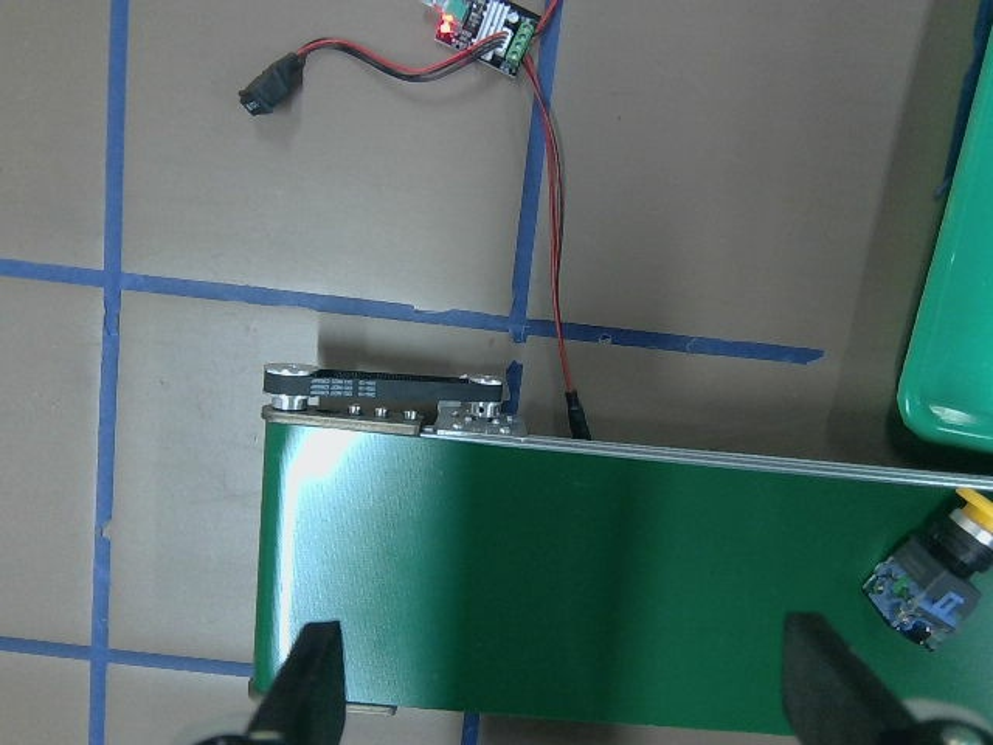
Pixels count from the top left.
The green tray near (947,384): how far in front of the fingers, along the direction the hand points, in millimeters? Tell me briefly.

Still 277 millimetres.

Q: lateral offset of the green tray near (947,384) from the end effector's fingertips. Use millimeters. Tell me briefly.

253 millimetres to the right, approximately.

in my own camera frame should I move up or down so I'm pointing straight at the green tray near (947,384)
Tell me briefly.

Up, in the camera frame.

